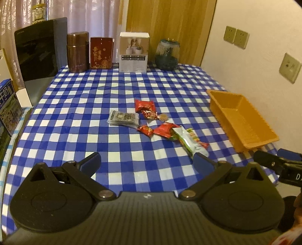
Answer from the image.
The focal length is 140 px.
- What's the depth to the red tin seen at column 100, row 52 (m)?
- Depth: 0.589 m.
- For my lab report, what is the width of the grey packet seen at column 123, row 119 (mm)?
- It's about 38 mm across.
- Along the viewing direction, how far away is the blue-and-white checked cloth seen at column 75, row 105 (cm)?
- Somewhere near 42.6 cm.
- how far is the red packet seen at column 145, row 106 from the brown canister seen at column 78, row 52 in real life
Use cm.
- I'd say 42.7 cm.
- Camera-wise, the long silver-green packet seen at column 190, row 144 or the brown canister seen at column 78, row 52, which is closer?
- The long silver-green packet, I think.
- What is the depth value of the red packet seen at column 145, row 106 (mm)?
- Depth: 435 mm.
